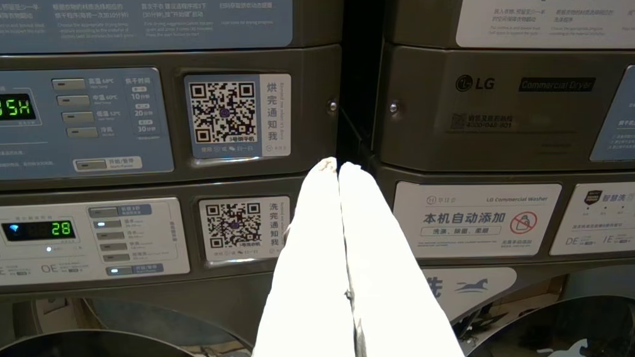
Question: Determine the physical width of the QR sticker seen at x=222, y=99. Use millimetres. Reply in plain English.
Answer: The span of the QR sticker seen at x=222, y=99 from edge to edge is 63 mm.

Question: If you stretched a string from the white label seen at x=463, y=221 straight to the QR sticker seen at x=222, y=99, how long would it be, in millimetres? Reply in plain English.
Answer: Measured point to point, the white label seen at x=463, y=221 and the QR sticker seen at x=222, y=99 are 311 mm apart.

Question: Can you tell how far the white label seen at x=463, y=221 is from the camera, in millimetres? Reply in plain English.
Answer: The estimated depth of the white label seen at x=463, y=221 from the camera is 493 mm.

